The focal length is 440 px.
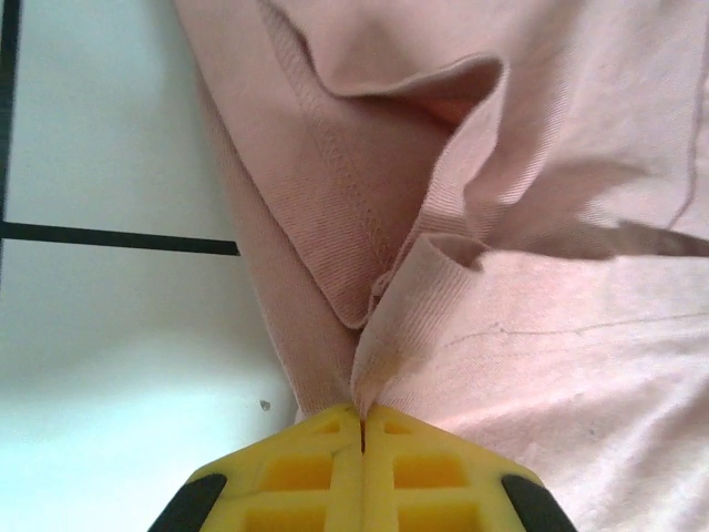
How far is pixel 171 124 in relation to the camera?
0.379 feet

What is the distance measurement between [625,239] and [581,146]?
1.45 inches

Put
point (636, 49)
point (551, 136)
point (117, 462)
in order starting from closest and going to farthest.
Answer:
point (117, 462) < point (551, 136) < point (636, 49)

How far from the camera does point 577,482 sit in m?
0.152

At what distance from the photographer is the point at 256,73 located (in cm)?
11.7

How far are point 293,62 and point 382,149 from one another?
0.034 m

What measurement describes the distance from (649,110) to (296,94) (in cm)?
13.8

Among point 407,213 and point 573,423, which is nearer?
point 407,213

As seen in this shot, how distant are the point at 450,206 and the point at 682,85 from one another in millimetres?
131

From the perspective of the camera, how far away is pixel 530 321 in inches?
5.28

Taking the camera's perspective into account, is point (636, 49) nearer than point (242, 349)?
No

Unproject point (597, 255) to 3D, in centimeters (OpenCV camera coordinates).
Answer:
(8.3, -0.4, 14.8)

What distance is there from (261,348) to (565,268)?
95 mm

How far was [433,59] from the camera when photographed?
134mm

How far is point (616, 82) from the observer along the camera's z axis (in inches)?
6.36

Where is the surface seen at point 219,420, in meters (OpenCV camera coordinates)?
(-0.036, 0.042, 0.119)

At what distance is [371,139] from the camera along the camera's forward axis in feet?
0.408

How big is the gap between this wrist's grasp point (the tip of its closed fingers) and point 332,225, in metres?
0.052

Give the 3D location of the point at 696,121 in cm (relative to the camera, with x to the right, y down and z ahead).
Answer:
(13.7, -5.9, 17.3)

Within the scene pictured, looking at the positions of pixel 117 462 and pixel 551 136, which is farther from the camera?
pixel 551 136

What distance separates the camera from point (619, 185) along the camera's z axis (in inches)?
6.12

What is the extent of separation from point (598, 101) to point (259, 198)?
12.9 cm

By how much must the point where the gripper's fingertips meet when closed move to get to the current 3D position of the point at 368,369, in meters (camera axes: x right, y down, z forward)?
(0.002, -0.011, 0.006)

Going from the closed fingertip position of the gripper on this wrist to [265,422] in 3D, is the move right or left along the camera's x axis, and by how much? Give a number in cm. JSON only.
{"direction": "left", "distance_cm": 2.6}

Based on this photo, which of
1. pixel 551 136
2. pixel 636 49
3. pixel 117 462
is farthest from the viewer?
pixel 636 49

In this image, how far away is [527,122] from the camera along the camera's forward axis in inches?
5.51

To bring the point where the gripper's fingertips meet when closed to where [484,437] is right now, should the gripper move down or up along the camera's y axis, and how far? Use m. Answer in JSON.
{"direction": "down", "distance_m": 0.020}
